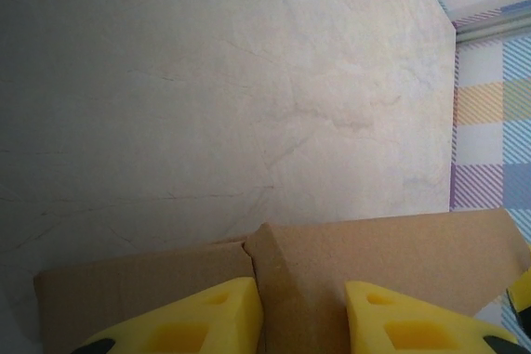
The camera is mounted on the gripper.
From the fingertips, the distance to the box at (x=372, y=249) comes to 39 mm.
